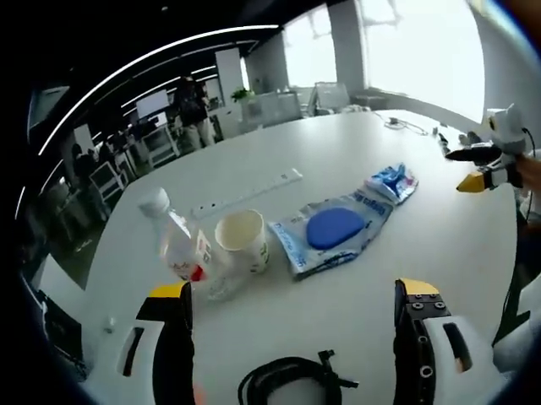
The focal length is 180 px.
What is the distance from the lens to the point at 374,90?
188.3 centimetres

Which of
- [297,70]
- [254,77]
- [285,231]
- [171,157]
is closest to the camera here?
[285,231]

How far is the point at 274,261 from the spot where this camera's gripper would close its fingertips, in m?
0.154

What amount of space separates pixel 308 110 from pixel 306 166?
2036 millimetres

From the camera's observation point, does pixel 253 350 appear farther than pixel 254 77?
No

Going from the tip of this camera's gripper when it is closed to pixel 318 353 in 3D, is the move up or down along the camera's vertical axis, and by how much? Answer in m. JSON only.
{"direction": "down", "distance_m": 0.113}

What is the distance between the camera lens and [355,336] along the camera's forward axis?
0.166 meters

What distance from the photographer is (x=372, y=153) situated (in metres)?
0.532

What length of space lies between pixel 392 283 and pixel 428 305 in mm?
178

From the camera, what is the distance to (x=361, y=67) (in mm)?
1830

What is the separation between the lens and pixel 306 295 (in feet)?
0.729

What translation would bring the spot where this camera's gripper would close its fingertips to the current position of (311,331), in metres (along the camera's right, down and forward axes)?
(0.031, 0.101, 0.058)

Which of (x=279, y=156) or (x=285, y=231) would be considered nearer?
(x=285, y=231)

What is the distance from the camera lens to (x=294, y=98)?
1.755 meters

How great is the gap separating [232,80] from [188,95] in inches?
132.24

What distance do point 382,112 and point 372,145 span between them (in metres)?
0.845

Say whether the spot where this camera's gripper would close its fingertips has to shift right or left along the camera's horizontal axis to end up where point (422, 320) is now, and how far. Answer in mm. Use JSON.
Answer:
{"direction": "right", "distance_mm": 64}

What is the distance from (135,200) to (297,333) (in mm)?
729

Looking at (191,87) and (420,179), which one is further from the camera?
(191,87)

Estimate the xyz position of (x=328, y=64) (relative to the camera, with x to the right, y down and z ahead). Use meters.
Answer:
(0.717, -2.585, 2.403)

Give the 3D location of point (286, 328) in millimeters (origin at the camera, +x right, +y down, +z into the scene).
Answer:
(-2, 151, 188)

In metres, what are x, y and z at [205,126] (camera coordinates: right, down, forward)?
(-1.187, -1.179, 2.189)

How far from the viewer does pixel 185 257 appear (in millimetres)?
160

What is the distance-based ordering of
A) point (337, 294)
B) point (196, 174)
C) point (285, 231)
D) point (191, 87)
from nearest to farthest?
point (337, 294)
point (285, 231)
point (196, 174)
point (191, 87)

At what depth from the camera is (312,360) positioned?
0.491 ft

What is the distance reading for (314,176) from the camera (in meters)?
0.452
